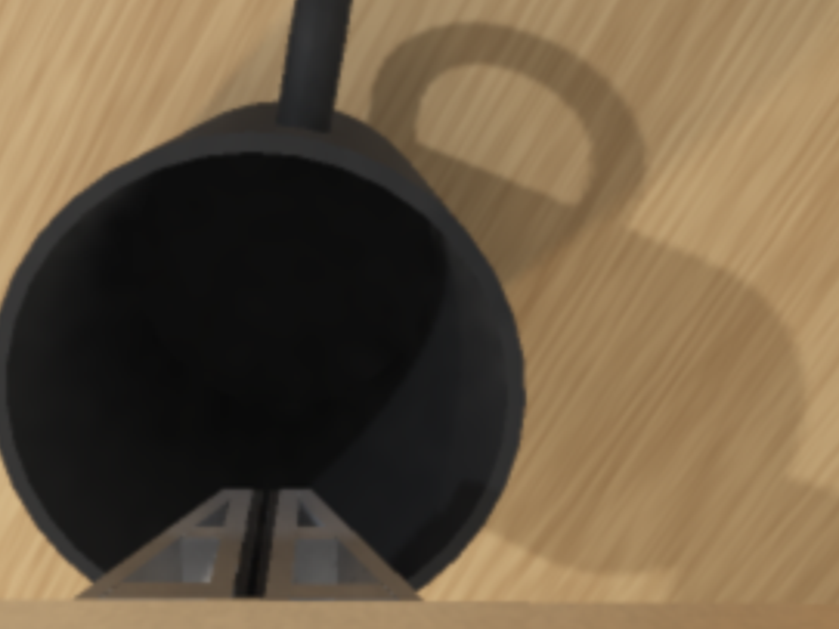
Input: Does aligning the hand with the mug involve moving right? Return a boolean.
Output: false
Input: How far must you still advance to be level with the mug? Report lengths in centimetres. A rough figure will do.
Output: The mug is 13 cm ahead.
